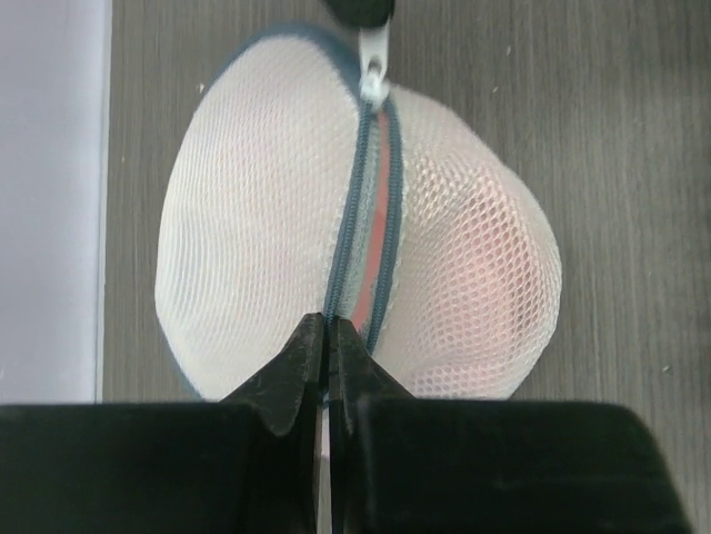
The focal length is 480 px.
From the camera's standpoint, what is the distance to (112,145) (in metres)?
0.404

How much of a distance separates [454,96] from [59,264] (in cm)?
34.3

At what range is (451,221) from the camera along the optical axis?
166mm

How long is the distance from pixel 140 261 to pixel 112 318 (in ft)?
0.190

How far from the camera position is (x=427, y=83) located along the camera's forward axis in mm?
284

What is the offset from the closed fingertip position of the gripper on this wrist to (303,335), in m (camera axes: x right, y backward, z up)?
(-0.004, 0.026, 0.001)

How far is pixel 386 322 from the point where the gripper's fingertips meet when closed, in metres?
0.025

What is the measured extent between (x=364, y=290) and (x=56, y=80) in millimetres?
391

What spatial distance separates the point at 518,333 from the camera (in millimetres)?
176

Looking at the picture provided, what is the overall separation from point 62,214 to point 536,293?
1.274 feet

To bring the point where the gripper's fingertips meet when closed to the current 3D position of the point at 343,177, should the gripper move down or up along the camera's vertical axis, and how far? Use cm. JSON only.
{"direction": "up", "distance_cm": 4.9}

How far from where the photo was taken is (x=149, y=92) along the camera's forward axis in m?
0.386

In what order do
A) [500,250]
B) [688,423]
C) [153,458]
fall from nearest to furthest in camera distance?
[153,458] → [500,250] → [688,423]

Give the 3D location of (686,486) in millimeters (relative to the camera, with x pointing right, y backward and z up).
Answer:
(150, -222, -100)

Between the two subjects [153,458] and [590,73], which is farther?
[590,73]

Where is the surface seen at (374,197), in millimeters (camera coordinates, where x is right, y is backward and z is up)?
(6, -153, 22)

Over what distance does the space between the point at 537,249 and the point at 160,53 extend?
0.349 metres

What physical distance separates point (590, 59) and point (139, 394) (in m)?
0.382

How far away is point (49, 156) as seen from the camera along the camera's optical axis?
0.388 m

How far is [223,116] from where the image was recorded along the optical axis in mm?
191

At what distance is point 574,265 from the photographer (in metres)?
0.246

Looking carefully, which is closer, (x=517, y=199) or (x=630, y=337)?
(x=517, y=199)

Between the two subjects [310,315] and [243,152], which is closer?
[310,315]

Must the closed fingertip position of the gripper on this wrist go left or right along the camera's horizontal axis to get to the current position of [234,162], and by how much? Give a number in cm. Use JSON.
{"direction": "left", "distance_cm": 3.8}

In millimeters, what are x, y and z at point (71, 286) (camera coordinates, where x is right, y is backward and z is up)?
(-246, -402, -17)

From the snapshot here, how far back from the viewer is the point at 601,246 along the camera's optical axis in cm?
24.1

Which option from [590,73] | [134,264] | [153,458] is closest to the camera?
[153,458]
